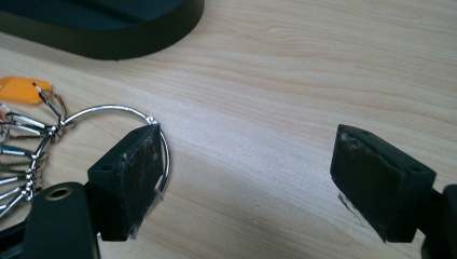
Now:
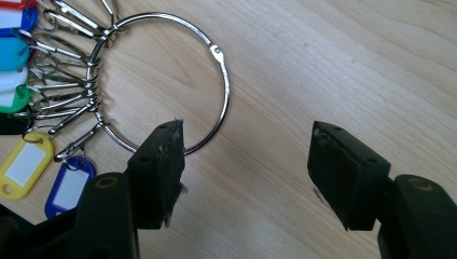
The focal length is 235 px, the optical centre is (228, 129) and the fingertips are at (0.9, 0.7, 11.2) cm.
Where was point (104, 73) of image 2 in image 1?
[48, 165]
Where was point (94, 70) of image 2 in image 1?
[38, 162]
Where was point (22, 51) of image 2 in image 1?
out of view
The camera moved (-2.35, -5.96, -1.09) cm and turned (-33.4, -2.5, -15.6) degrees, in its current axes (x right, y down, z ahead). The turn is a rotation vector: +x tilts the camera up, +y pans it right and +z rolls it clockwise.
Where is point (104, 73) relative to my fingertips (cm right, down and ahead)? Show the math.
Match in image 1: (48, 165)
Lens distortion: small
With the camera's turn undone = (48, 165) rotated by (33.4, 2.5, 15.6) degrees = (55, -34)
Parallax in y = -34 - 73 = -107 px
Pixels from centre = -34 - 129 = -163 px
Depth = (focal length * move down - pixels from centre * move ahead) / parallax = (235 * (-5.96) - (-163) * (-1.09)) / (-107) = (-1400.6 - 177.67) / (-107) = -1578.27 / (-107) = 14.8 cm
Right of the camera = (x - centre x) * depth / focal length = (104 - 228) * 14.8 / 235 = -7.8 cm
Down from the camera = (y - centre y) * depth / focal length = (73 - 129) * 14.8 / 235 = -3.5 cm
Offset = (right, down, depth) - fingertips = (-7.8, -3.5, 14.8) - (0.9, 0.7, 11.2) = (-8.7, -4.2, 3.6) cm
Is that point where the fingertips would close? no
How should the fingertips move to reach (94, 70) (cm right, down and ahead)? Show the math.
Match in image 1: (38, 162)
Lens distortion: small
With the camera's turn undone = (38, 162) rotated by (33.4, 2.5, 15.6) degrees = (43, -41)
Parallax in y = -41 - 70 = -111 px
Pixels from centre = -41 - 129 = -170 px
Depth = (focal length * move down - pixels from centre * move ahead) / parallax = (235 * (-5.96) - (-170) * (-1.09)) / (-111) = (-1400.6 - 185.3) / (-111) = -1585.9 / (-111) = 14.3 cm
Right of the camera = (x - centre x) * depth / focal length = (94 - 228) * 14.3 / 235 = -8.2 cm
Down from the camera = (y - centre y) * depth / focal length = (70 - 129) * 14.3 / 235 = -3.6 cm
Offset = (right, down, depth) - fingertips = (-8.2, -3.6, 14.3) - (0.9, 0.7, 11.2) = (-9.1, -4.3, 3.1) cm
Is that point where the fingertips would close? no
